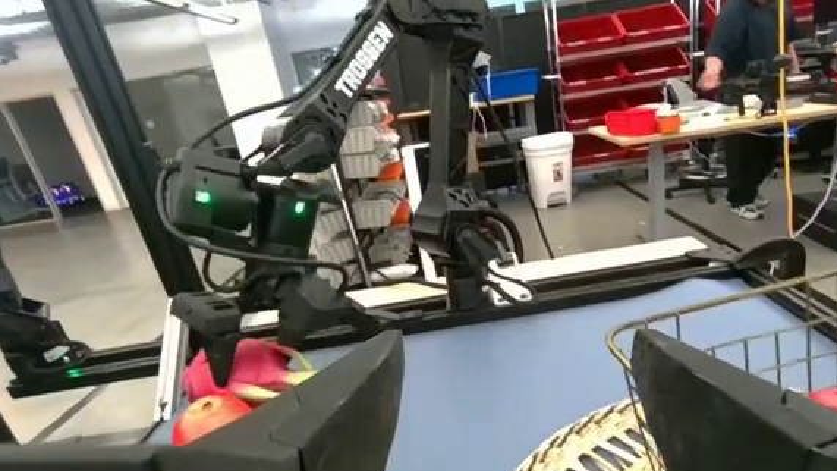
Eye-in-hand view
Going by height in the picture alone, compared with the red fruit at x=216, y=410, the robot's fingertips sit higher.
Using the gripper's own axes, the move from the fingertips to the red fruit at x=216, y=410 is 238 mm to the left, 211 mm down and 250 mm forward.
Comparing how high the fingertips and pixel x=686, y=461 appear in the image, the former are higher.
